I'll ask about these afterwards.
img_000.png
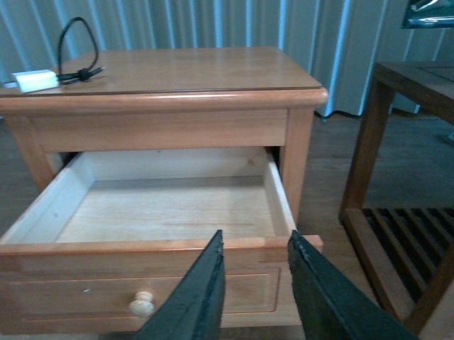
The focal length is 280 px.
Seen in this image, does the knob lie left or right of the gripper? left
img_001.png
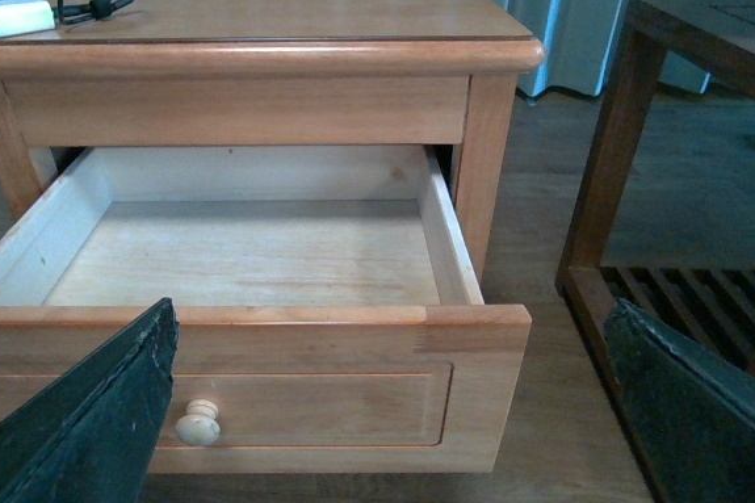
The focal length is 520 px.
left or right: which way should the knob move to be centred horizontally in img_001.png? right
